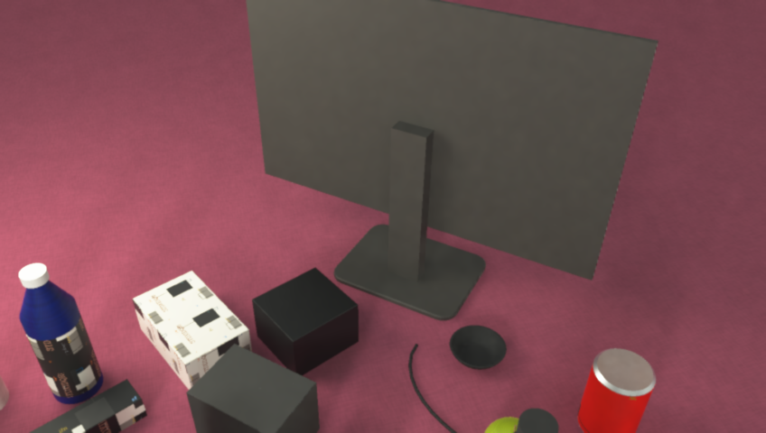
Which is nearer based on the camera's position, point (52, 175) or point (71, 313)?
point (71, 313)

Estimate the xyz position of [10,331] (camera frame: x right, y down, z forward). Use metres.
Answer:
(-0.558, 0.173, 0.982)

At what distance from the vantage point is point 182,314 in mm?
927

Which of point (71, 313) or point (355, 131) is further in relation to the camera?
point (355, 131)

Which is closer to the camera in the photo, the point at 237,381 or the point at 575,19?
the point at 237,381

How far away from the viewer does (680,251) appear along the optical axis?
1157 millimetres

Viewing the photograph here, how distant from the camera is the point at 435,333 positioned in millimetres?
991

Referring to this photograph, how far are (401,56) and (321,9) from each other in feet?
0.437

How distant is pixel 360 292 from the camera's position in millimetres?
1060

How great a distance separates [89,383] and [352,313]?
0.364 metres

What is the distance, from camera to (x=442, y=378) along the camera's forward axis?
3.027ft

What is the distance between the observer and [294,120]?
1.045 m

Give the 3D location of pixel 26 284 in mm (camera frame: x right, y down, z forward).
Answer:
(-420, 80, 773)

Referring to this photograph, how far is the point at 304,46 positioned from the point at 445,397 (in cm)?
53.8

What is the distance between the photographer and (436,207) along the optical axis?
999 millimetres

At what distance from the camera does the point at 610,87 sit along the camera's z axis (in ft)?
2.539

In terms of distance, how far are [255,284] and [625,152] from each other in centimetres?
60.4
